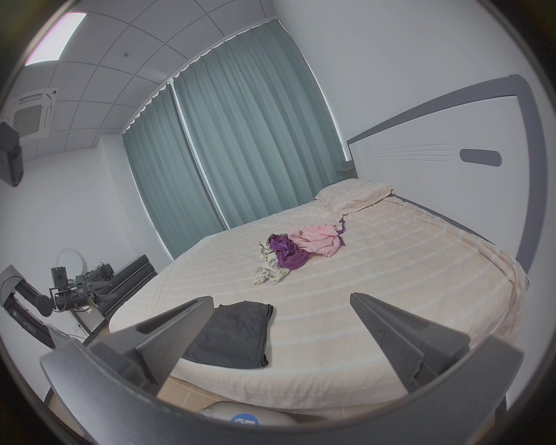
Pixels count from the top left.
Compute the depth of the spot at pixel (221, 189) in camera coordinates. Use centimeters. 193.3 centimeters
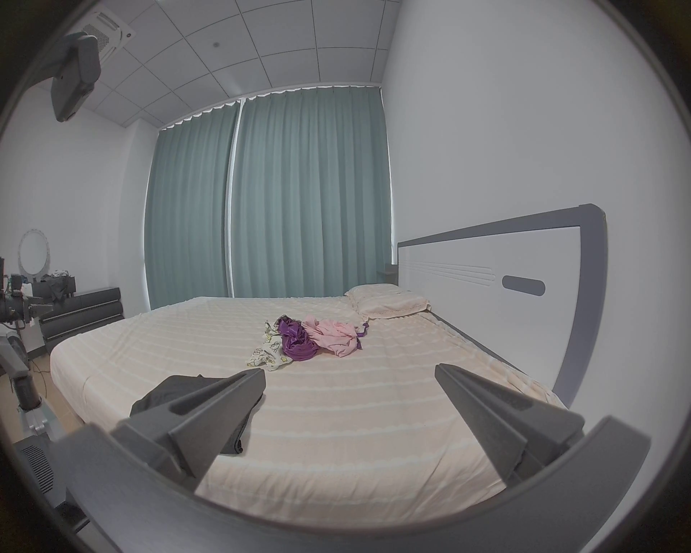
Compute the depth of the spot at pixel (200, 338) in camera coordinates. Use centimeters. 71.5 centimeters
